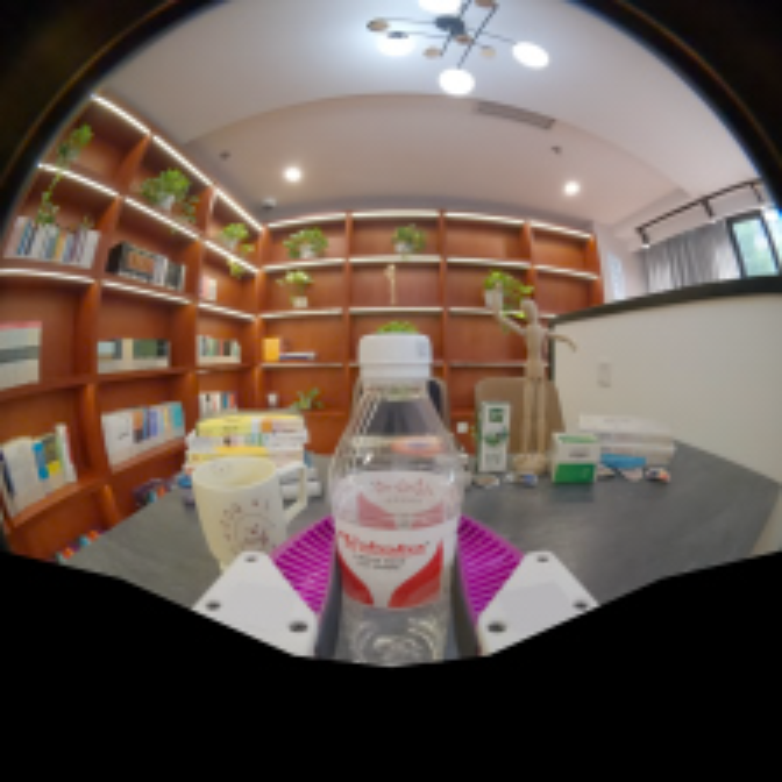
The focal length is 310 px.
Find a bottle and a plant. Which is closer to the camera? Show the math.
Bottle: at (396, 480), depth ~ 10.7 cm
Plant: at (312, 239), depth ~ 228.3 cm
Compare the depths: 10.7 < 228.3
Answer: bottle
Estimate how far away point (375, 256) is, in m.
2.358
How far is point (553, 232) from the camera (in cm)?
232.4
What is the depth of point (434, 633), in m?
0.118
